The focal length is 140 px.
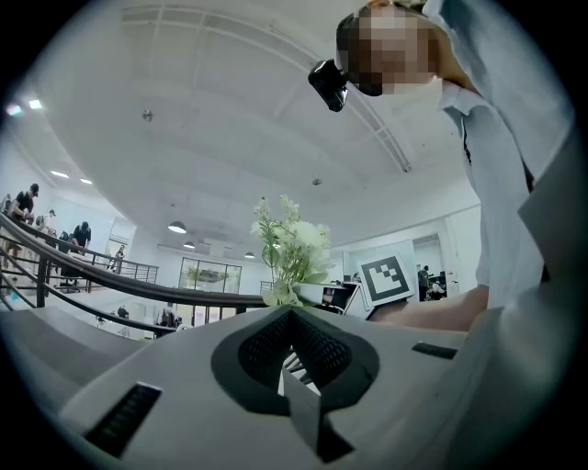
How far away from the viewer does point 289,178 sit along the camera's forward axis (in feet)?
11.573

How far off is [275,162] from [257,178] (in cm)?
73.5

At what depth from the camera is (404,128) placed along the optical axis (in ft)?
5.583

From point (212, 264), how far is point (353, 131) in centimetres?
776.0

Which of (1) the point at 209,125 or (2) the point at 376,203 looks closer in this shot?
(1) the point at 209,125

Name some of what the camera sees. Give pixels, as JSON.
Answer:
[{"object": "flowers", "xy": [288, 243]}]

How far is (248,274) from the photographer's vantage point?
6.919 m

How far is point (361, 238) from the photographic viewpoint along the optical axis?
343.5cm

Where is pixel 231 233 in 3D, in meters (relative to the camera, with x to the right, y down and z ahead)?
(-3.043, -0.096, 6.374)

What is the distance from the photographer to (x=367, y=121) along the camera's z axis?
170.6 centimetres

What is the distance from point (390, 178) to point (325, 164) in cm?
172.3

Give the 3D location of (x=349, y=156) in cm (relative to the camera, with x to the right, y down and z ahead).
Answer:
(120.6, -175.0, 270.3)

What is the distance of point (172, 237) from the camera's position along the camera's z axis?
547.6 centimetres

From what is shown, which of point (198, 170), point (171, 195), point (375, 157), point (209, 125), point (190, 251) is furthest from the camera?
point (190, 251)

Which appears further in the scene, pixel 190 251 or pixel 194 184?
pixel 190 251

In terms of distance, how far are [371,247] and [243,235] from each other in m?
5.682

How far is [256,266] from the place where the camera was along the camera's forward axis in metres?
7.224

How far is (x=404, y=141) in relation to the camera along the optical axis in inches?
75.23
